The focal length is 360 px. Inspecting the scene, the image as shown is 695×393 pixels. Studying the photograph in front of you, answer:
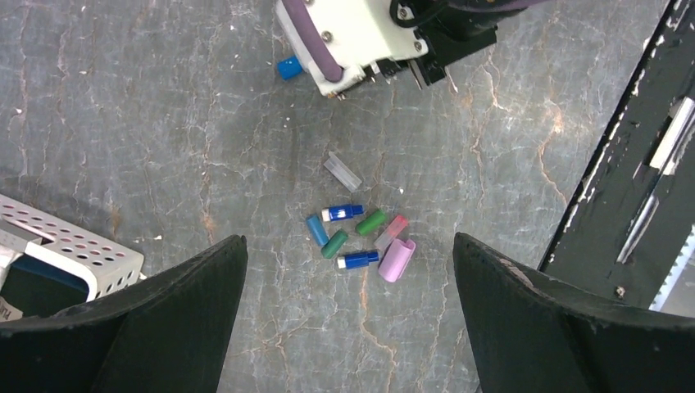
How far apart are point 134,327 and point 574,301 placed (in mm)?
95

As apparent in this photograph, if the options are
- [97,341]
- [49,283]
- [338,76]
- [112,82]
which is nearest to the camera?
[97,341]

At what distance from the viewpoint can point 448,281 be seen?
36.6 centimetres

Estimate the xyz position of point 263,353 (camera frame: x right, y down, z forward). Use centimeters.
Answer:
(-9.7, 17.0, 38.4)

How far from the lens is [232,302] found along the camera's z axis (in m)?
0.130

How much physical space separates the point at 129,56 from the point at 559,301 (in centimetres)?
40.7

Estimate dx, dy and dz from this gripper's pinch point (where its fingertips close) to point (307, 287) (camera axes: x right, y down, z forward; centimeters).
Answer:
(-4.6, 7.6, 22.2)

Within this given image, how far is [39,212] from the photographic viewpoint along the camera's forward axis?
358 millimetres

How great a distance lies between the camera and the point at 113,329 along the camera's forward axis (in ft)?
0.218

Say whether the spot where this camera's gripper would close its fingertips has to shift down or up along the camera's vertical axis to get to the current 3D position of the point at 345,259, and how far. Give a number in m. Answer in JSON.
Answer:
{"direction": "down", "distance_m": 0.043}

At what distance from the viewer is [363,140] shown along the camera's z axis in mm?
348

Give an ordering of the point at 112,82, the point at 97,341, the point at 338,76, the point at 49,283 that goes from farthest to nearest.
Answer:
the point at 112,82
the point at 49,283
the point at 338,76
the point at 97,341

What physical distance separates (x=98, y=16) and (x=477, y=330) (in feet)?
1.389

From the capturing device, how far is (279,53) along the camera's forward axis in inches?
13.34

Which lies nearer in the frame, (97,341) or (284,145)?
(97,341)

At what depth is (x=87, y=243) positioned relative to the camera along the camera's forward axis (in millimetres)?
340

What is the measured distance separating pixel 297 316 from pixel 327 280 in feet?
0.172

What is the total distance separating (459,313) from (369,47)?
0.980 feet

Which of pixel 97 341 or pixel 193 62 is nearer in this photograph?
pixel 97 341

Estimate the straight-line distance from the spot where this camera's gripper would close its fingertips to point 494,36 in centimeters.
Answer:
19.1

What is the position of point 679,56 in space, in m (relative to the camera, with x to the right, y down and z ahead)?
(0.303, -0.132, 0.327)

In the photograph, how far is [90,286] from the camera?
0.289m

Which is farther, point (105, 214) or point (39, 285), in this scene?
point (105, 214)

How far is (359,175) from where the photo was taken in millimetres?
353

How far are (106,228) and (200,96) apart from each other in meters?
0.173

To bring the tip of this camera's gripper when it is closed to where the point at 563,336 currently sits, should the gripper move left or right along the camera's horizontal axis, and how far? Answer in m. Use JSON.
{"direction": "right", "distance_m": 0.044}

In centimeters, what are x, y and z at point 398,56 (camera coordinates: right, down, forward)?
(2.5, -7.8, 19.4)
